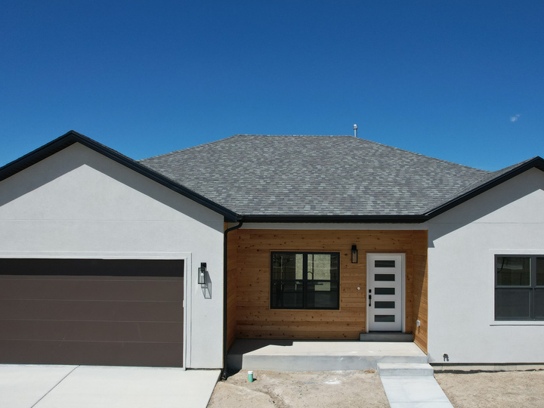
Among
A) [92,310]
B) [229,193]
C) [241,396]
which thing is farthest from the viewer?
[229,193]

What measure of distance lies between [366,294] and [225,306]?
3721 mm

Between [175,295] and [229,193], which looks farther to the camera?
[229,193]

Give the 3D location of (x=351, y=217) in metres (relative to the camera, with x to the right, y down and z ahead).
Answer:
(1.78, 0.30, 8.44)

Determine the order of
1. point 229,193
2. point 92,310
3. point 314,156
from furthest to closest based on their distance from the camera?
1. point 314,156
2. point 229,193
3. point 92,310

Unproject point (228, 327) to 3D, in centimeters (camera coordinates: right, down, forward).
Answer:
(-100, 289, 889)

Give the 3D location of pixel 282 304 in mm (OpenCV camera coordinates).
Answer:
(297, 2582, 9751)

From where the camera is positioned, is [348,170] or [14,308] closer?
[14,308]

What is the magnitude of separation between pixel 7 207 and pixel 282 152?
7.74 metres

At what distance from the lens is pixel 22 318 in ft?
27.8

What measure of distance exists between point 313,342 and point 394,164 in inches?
235

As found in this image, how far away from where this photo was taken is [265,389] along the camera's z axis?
24.3 feet

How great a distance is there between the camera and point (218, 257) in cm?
808

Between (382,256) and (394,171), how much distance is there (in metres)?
2.86

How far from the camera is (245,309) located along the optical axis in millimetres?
9822

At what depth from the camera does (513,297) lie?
8.10 meters

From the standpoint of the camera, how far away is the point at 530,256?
814cm

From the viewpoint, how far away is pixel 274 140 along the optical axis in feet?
47.0

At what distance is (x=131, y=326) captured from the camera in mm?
8272

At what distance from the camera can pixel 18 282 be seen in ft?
28.1

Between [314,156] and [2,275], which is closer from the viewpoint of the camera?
[2,275]

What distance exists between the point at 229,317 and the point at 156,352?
1.71 metres

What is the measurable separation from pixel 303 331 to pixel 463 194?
16.5 ft
